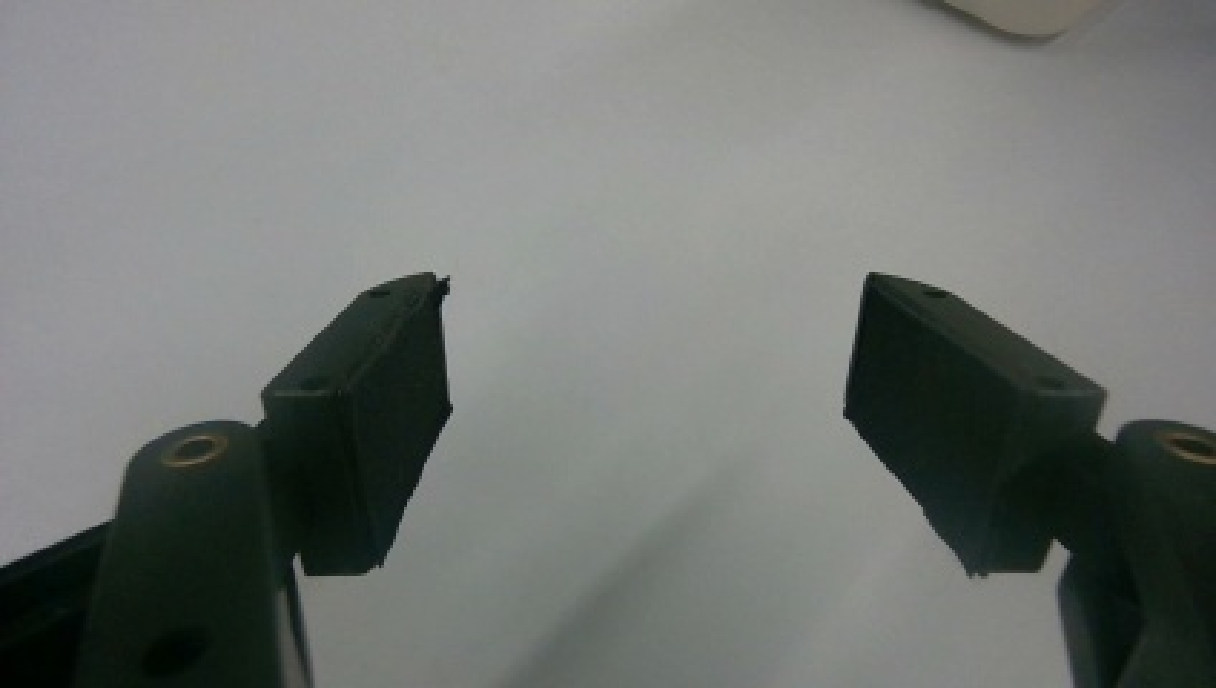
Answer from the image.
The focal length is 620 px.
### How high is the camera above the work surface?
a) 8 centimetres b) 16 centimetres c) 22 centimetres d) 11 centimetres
b) 16 centimetres

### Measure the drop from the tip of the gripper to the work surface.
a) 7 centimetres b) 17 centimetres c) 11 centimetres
a) 7 centimetres

